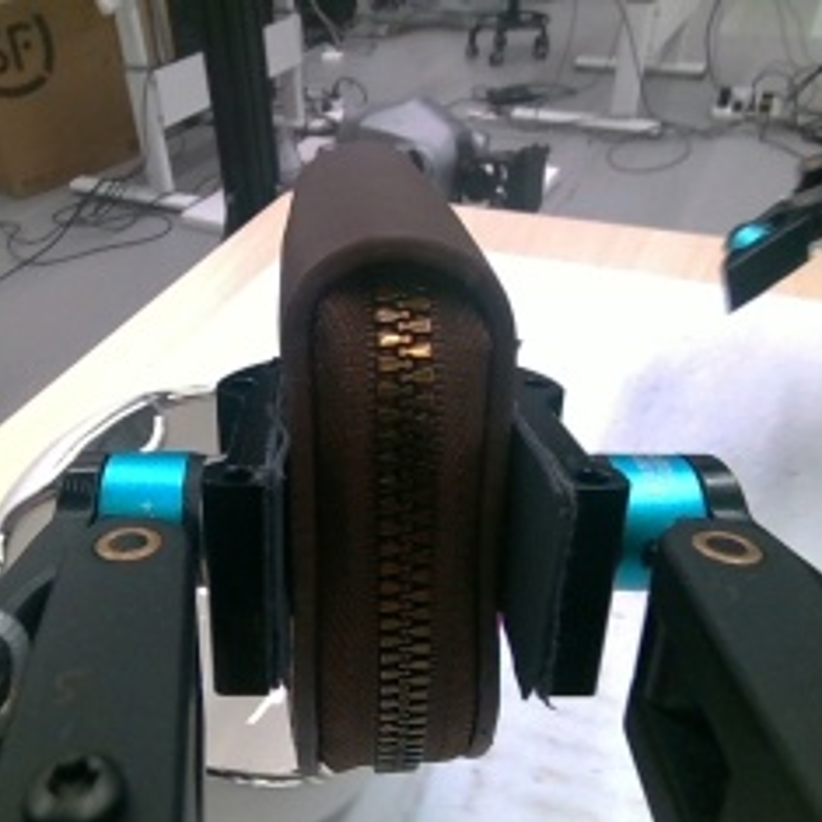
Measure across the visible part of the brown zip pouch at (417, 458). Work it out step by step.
Physical size ~ 2.5 cm
Endpoints: (292, 458), (505, 458)
Apparent size = 505 - 292 = 213 px
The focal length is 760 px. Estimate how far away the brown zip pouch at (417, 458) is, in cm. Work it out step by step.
Depth = focal length * physical size / apparent size = 760 * 2.5 / 213 = 8.9 cm
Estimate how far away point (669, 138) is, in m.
2.68
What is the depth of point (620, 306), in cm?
47.7
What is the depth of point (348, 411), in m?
0.09
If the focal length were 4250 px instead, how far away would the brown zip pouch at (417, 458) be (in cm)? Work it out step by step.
Depth = focal length * physical size / apparent size = 4250 * 2.5 / 213 = 49.9 cm
